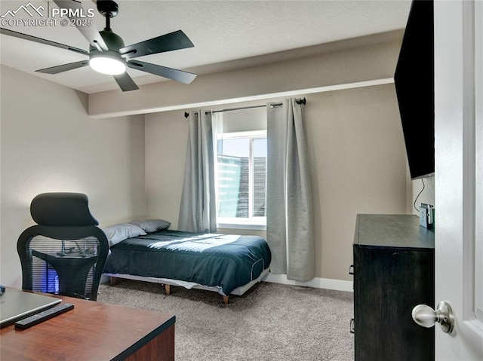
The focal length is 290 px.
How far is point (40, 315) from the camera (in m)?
1.072
